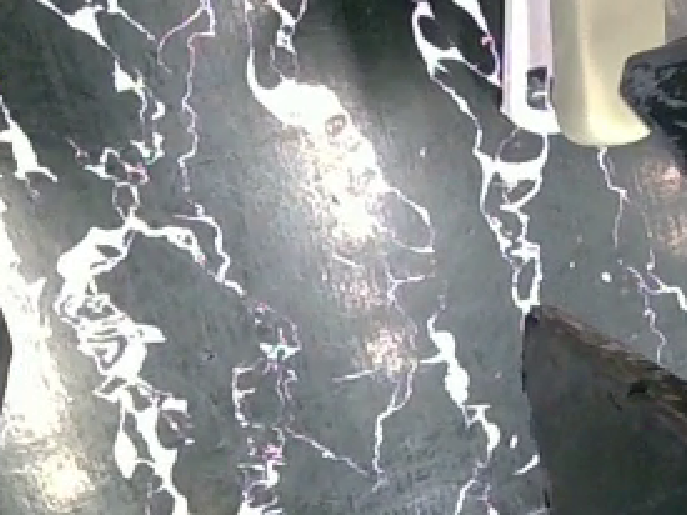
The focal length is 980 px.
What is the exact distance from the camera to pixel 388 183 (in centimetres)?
31.9

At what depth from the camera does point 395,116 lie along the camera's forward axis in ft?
1.027

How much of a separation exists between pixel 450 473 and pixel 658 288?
0.100 m

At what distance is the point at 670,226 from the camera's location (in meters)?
0.356

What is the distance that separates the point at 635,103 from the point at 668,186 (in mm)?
116

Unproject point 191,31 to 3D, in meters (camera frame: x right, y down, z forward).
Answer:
(-0.046, -0.068, 0.286)

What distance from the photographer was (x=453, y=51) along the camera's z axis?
0.312 metres

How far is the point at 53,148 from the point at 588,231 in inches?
7.23

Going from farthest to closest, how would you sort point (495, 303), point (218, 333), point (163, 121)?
point (495, 303) → point (218, 333) → point (163, 121)

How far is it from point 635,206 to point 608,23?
0.093m

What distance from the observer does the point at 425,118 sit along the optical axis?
0.316 meters

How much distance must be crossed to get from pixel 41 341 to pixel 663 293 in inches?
8.64

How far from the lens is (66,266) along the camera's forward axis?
295mm

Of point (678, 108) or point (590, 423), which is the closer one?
point (590, 423)

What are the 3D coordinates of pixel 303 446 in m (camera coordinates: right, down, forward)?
(-0.014, 0.064, 0.338)

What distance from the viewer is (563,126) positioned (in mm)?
290

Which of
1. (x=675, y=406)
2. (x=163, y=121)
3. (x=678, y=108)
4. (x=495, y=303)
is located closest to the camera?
(x=675, y=406)

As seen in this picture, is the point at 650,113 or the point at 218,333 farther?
the point at 218,333

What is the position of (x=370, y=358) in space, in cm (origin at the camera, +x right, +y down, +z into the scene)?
(0.9, 3.4, 33.5)

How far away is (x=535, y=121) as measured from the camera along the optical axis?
0.328m

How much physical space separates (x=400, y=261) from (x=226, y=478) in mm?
94

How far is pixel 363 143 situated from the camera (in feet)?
1.025

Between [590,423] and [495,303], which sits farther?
[495,303]
